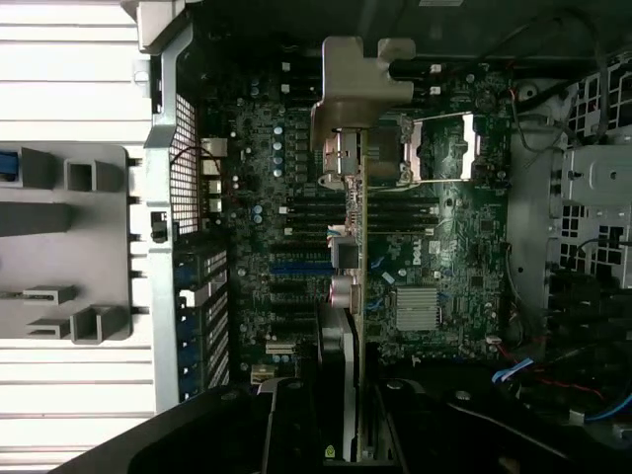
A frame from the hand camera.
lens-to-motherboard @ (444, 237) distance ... 40 centimeters
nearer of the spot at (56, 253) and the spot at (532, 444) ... The spot at (532, 444)
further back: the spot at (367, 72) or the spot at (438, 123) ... The spot at (438, 123)
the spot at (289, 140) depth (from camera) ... 39 centimeters
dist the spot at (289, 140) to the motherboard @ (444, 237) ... 18 centimeters
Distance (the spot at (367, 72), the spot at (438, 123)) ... 30 centimeters
